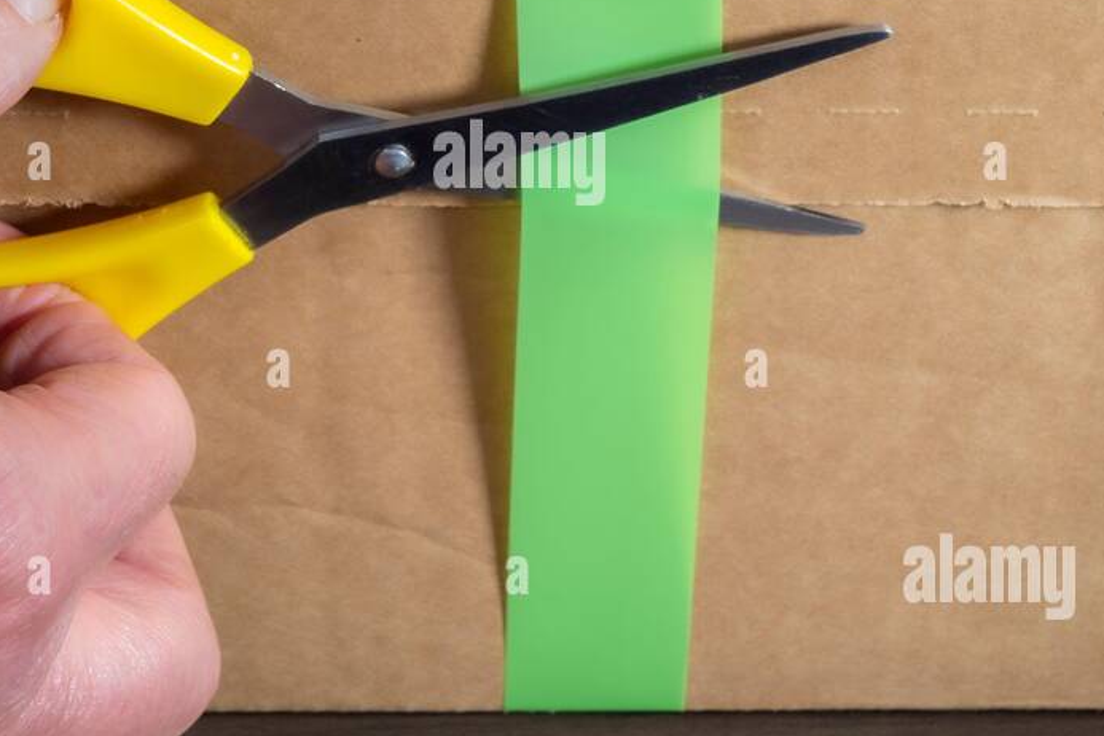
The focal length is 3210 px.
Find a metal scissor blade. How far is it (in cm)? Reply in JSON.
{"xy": [510, 126], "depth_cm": 42.1}
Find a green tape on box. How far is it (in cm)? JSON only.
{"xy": [625, 239], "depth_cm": 43.7}
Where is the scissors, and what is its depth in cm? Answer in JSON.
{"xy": [263, 109], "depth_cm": 42.1}
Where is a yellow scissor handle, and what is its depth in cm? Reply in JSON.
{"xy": [72, 258], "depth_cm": 42.2}
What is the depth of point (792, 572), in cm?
47.1
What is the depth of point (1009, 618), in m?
0.475
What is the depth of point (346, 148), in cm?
42.2
